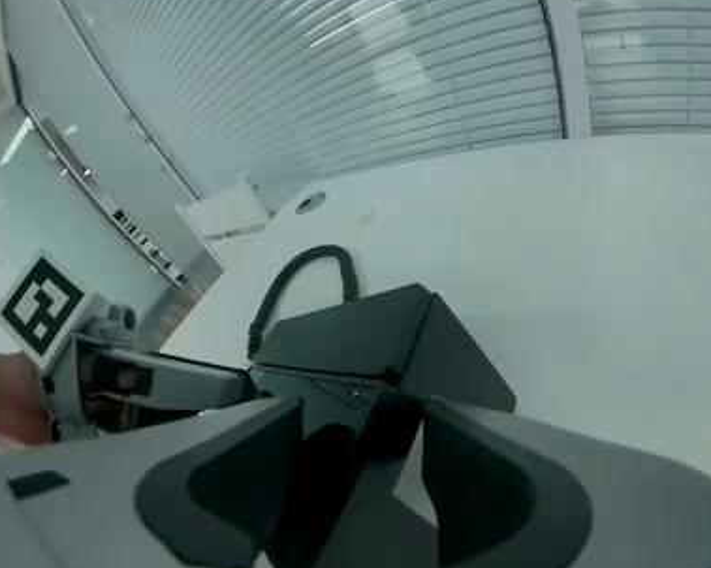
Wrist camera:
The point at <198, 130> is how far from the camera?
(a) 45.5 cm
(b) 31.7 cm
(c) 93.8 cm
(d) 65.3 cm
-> d
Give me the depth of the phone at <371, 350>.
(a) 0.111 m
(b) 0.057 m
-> a
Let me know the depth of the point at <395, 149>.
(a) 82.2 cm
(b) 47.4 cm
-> b
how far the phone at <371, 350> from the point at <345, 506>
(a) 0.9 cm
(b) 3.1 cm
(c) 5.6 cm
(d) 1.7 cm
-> c
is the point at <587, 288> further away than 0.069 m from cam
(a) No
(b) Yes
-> b
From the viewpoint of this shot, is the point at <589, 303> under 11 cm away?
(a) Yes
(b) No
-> b
